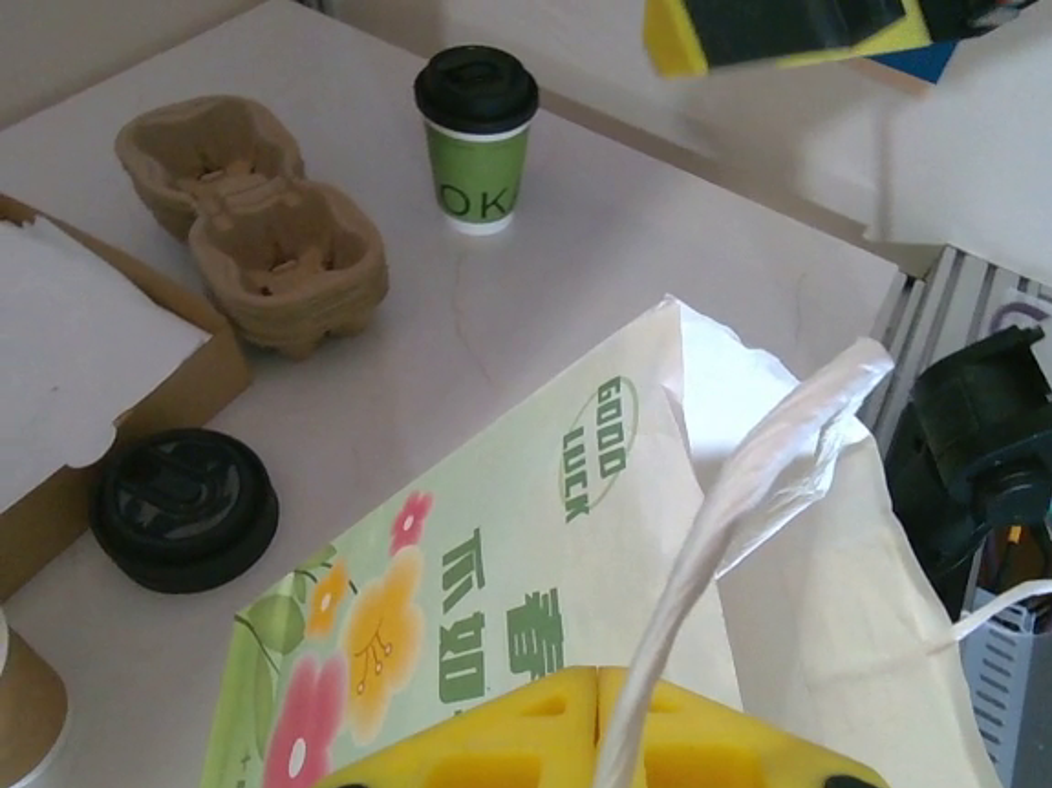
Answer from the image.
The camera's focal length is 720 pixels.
Going by the photo, to move the lid located at (472, 90) to where the brown box located at (50, 516) is, would you go right or left?
Answer: Left
Does the width of the lid located at (472, 90) exceed 0.06 meters?
Answer: Yes
For the lid located at (472, 90) to reach the brown box located at (50, 516), which vertical direction in the image does it need to move?
Answer: Down
